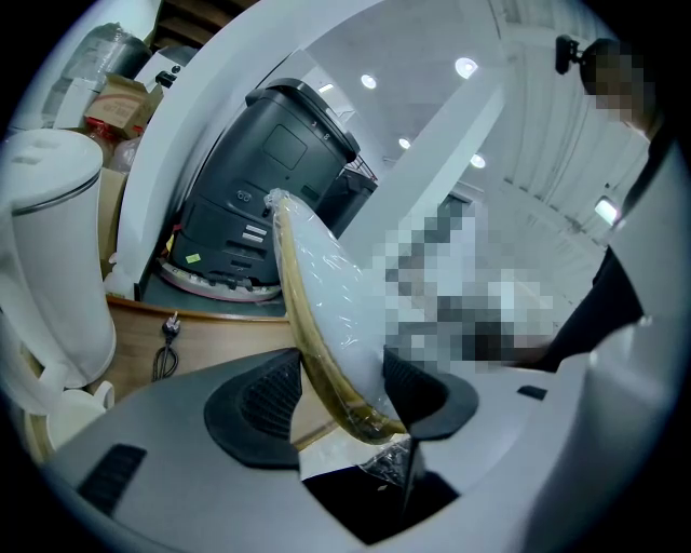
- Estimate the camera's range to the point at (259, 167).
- 51.7 centimeters.
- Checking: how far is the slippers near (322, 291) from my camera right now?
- 9.8 centimeters.
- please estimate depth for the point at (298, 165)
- 60.0 centimeters.
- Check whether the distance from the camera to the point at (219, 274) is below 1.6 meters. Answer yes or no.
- Yes.
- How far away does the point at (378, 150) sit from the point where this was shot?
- 454.3 centimeters.
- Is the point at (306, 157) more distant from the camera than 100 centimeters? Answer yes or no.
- No.
